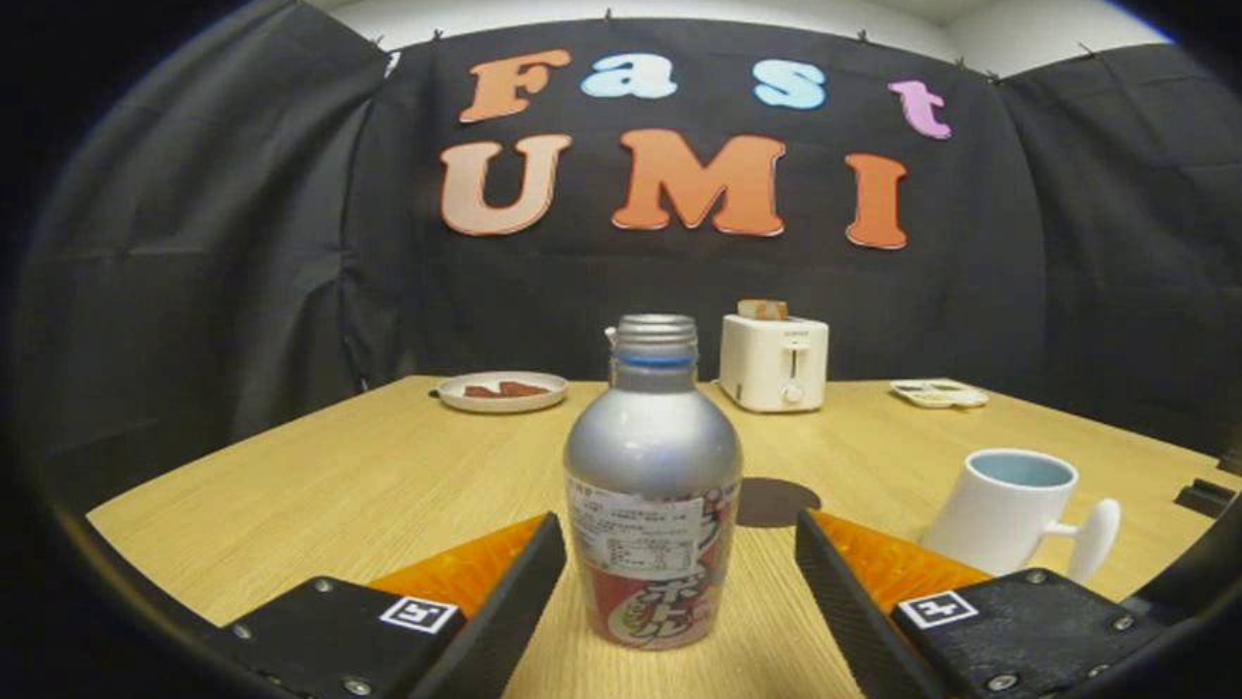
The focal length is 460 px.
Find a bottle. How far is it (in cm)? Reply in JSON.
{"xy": [652, 486], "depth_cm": 14.8}
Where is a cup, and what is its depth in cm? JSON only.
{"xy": [1010, 512], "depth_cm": 15.9}
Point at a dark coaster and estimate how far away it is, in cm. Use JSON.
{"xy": [778, 500], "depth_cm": 34.2}
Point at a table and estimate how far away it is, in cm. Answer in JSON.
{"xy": [344, 491], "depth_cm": 30.2}
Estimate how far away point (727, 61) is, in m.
0.737
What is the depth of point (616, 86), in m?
0.752
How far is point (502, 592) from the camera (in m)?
0.095
